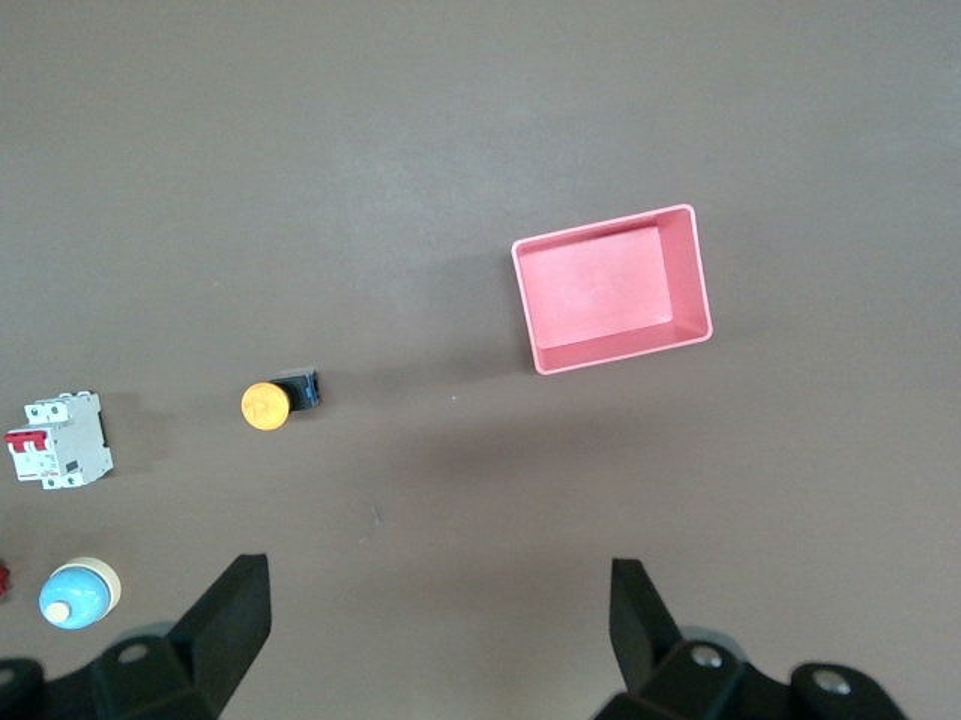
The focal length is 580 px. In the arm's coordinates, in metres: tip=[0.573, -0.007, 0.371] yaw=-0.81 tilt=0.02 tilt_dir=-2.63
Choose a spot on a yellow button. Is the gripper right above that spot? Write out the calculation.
Yellow button: at (265, 404)
Where the gripper would land: (470, 371)
Error right in the image ≈ -0.161 m
Error up in the image ≈ -0.012 m
Image right, in the arm's axes = (cos(yaw), sin(yaw)) = (cos(-0.81), sin(-0.81)) = (0.689, -0.724)
Image up, in the arm's axes = (-sin(yaw), cos(yaw)) = (0.724, 0.689)
Move = error right * image right + error up * image up = -0.161 * (0.689, -0.724) + (-0.012) * (0.724, 0.689) = (-0.120, 0.108) m
New position = tip + move = (0.573, -0.007) + (-0.120, 0.108) = (0.453, 0.101) m
Length of the move = sqrt((-0.120)^2 + 0.108^2) = 0.161 m
Lined up (within 0.02 m)? 0.161 >= 0.02, so no
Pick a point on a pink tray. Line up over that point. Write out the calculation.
Pink tray: at (611, 288)
Where the gripper would land: (470, 371)
Error right in the image ≈ 0.128 m
Error up in the image ≈ 0.075 m
Image right, in the arm's axes = (cos(yaw), sin(yaw)) = (cos(-0.81), sin(-0.81)) = (0.689, -0.724)
Image up, in the arm's axes = (-sin(yaw), cos(yaw)) = (0.724, 0.689)
Move = error right * image right + error up * image up = 0.128 * (0.689, -0.724) + 0.075 * (0.724, 0.689) = (0.142, -0.041) m
New position = tip + move = (0.573, -0.007) + (0.142, -0.041) = (0.715, -0.048) m
Length of the move = sqrt(0.142^2 + (-0.041)^2) = 0.148 m
Lined up already (within 0.02 m)? 0.148 >= 0.02, so no
